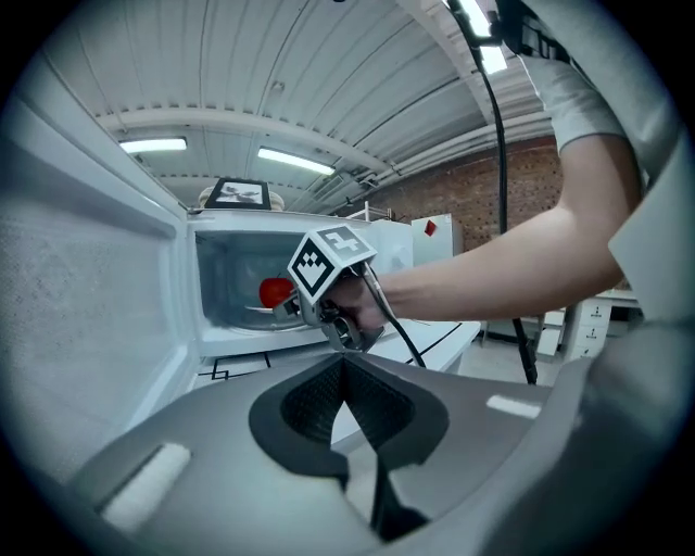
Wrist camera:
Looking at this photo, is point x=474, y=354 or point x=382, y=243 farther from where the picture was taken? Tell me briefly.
Looks like point x=474, y=354.
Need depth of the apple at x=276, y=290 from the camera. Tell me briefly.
Approximately 33.0cm.
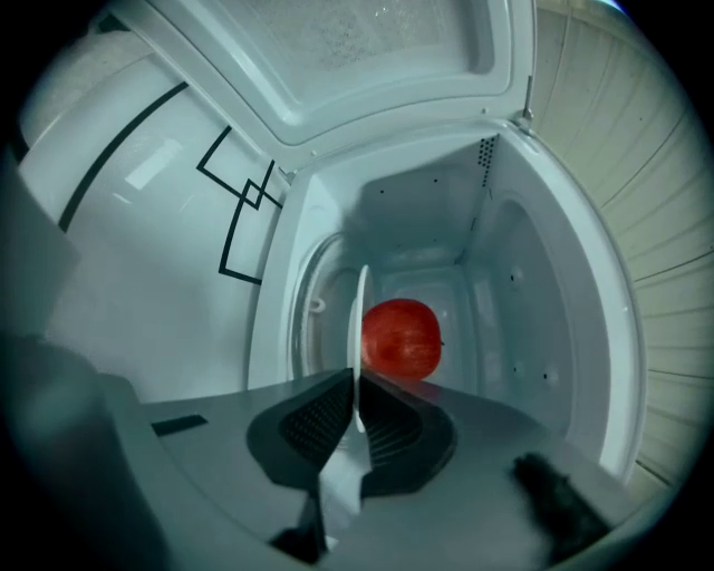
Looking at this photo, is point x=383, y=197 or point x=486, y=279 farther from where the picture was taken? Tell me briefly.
Looks like point x=486, y=279.
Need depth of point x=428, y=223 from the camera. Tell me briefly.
Approximately 22.4cm.
